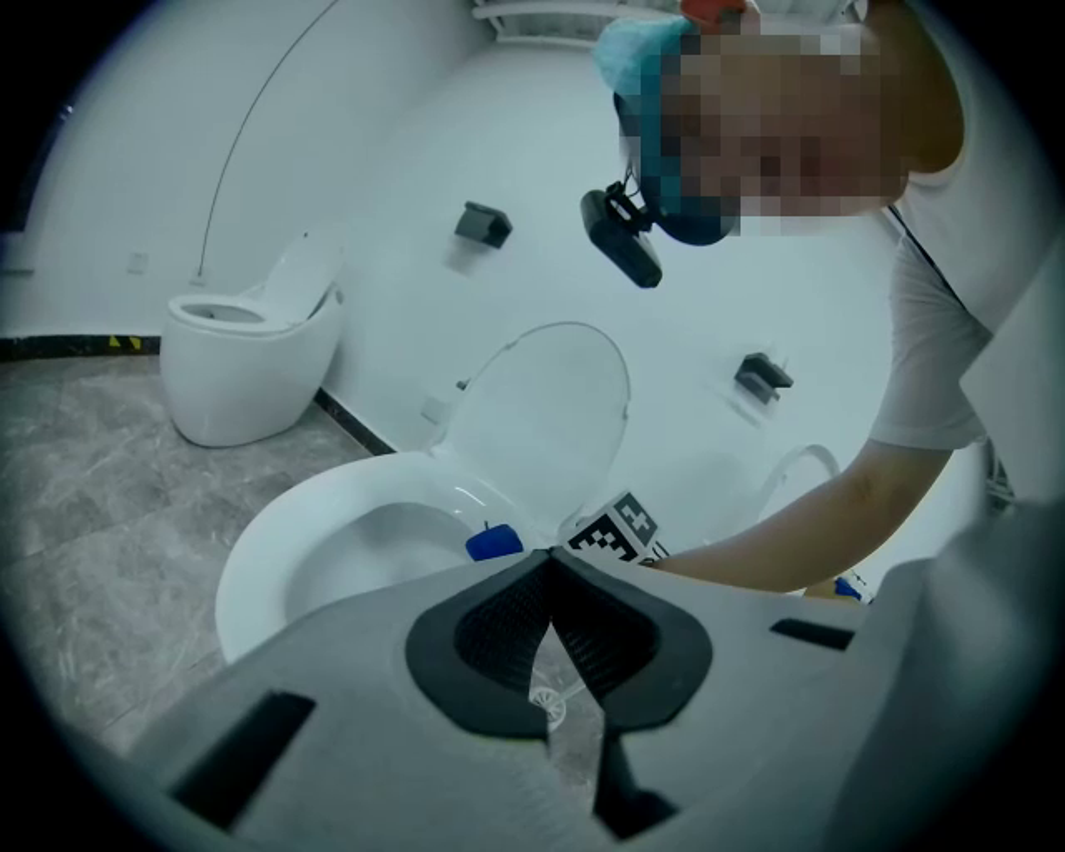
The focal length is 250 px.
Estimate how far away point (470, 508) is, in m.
0.44
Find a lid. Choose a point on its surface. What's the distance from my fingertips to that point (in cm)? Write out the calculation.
Where the fingertips would meet: pixel (556, 541), depth ≈ 11.0 cm
Lid: pixel (538, 425), depth ≈ 53.1 cm
Ahead = object depth - fingertip depth = 53.1 - 11.0 = 42.1 cm
Right of the fingertips ≈ -0.9 cm
Down from the fingertips ≈ -5.6 cm
Total distance = sqrt(ahead^2 + right^2 + down^2) = sqrt(42.1^2 + (-0.9)^2 + (-5.6)^2) = 42.5 cm
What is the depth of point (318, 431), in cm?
89.8
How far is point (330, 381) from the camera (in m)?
1.02
